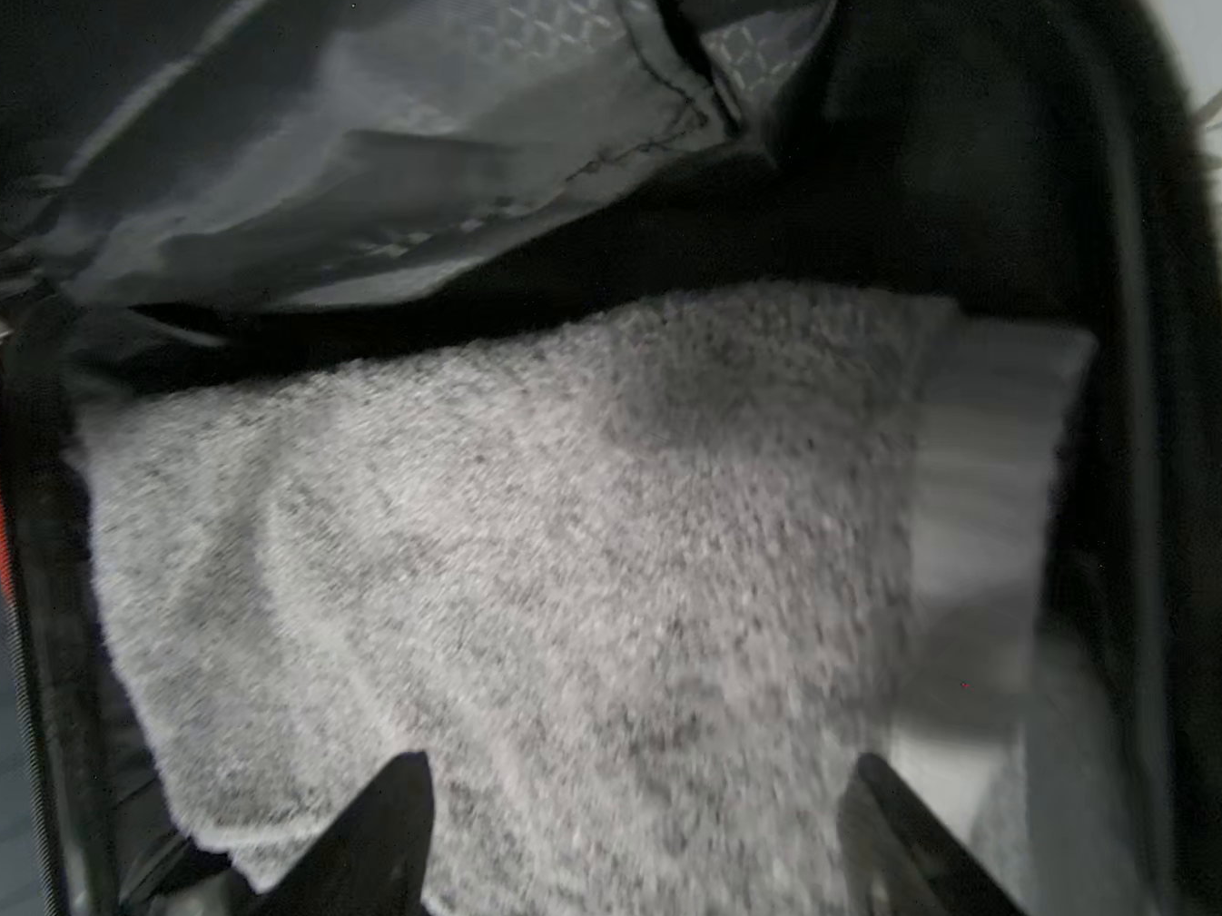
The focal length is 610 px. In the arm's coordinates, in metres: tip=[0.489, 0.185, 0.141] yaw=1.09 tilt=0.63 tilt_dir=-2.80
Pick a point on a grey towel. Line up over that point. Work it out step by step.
Grey towel: at (545, 557)
Spot straight below the gripper: (730, 674)
Offset right in the image ≈ -0.056 m
Offset up in the image ≈ 0.017 m
Image right, in the arm's axes = (cos(yaw), sin(yaw)) = (cos(1.09), sin(1.09)) = (0.462, 0.887)
Image up, in the arm's axes = (-sin(yaw), cos(yaw)) = (-0.887, 0.462)
Move = offset right · image right + offset up · image up = -0.056 · (0.462, 0.887) + 0.017 · (-0.887, 0.462) = (-0.041, -0.042) m
New position = tip + move = (0.489, 0.185) + (-0.041, -0.042) = (0.448, 0.143) m
Distance to move = √((-0.041)² + (-0.042)²) = 0.059 m
Lined up before the move (within 0.02 m)? 0.059 ≥ 0.02, so no
